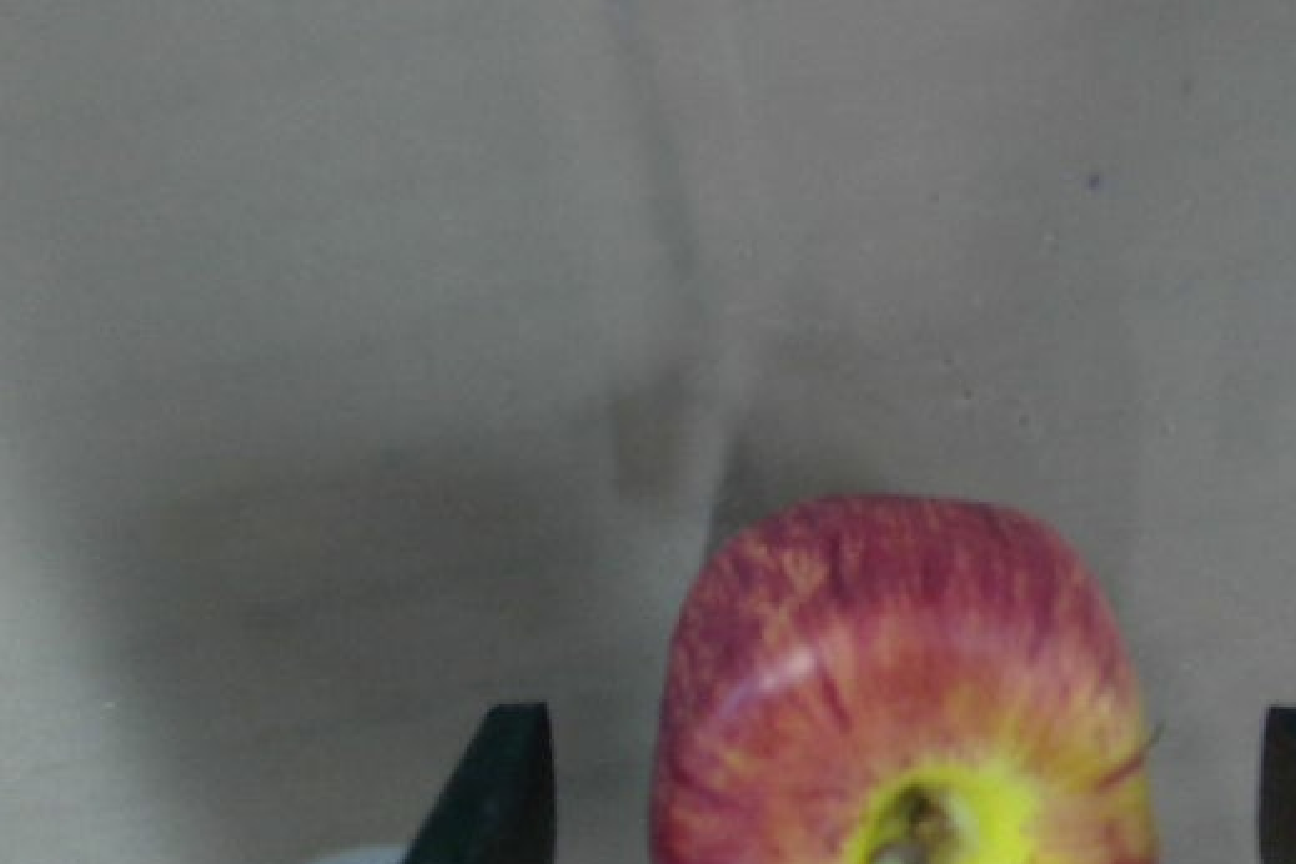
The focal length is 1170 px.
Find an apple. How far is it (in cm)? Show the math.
Pixel: (905, 740)
Endpoints: (660, 726), (1142, 726)
Span in the image = 1142 - 660 = 482 px
Real span ≈ 5.3 cm
Distance = focal length · real span / span in the image = 1170 · 5.3 / 482 = 12.9 cm
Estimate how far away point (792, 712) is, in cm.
12.2
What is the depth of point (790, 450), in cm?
17.9
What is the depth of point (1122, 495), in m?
0.183
